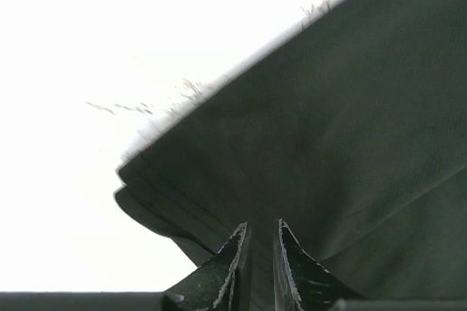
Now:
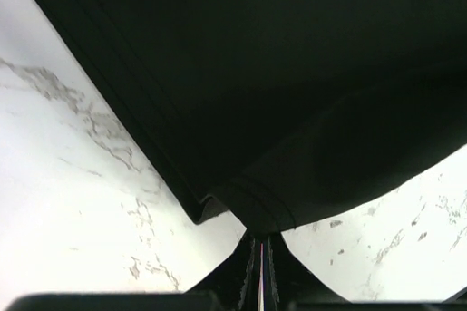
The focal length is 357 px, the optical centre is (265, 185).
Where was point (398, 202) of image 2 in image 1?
out of view
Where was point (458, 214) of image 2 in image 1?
out of view
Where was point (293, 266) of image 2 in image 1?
on the gripper
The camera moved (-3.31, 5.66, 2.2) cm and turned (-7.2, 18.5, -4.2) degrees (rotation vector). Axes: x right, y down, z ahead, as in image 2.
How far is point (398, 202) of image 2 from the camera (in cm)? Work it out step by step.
In image 1: out of view, so can't triangulate
Depth by eye ≈ 28.0 cm
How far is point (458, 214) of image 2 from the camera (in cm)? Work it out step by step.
In image 1: out of view, so can't triangulate
Depth by eye ≈ 32.0 cm
